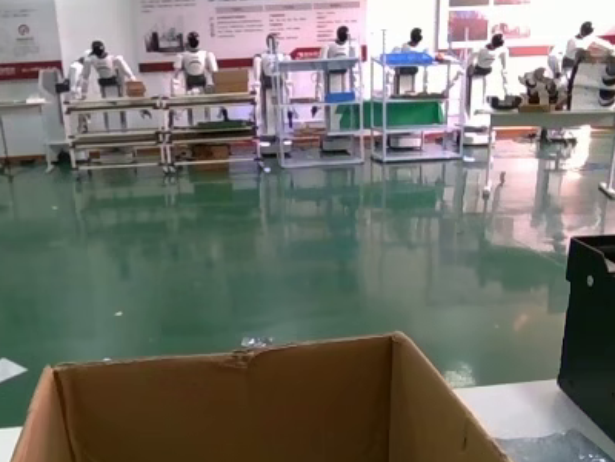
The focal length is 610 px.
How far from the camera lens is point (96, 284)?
3421mm

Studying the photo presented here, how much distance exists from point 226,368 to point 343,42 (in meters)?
6.925

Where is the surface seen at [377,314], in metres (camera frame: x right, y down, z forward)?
(0.341, 0.417, 2.994)

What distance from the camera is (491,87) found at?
21.980 ft

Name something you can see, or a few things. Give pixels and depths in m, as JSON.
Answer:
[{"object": "box", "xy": [229, 451], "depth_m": 0.422}]

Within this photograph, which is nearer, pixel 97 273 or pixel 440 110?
pixel 97 273

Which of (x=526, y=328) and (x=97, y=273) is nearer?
(x=526, y=328)

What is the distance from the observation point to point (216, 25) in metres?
6.789

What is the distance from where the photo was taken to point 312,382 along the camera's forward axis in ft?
1.376

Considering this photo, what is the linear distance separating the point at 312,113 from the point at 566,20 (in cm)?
304.9

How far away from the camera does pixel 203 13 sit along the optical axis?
673.7 cm

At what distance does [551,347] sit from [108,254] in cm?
271.2

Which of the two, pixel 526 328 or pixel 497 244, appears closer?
pixel 526 328

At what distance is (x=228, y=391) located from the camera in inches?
16.10

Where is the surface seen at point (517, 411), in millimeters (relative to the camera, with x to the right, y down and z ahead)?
(211, 183, 613)

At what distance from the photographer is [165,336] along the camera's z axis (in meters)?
2.763

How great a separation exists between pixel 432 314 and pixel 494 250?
115.6 cm

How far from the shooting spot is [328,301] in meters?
3.176
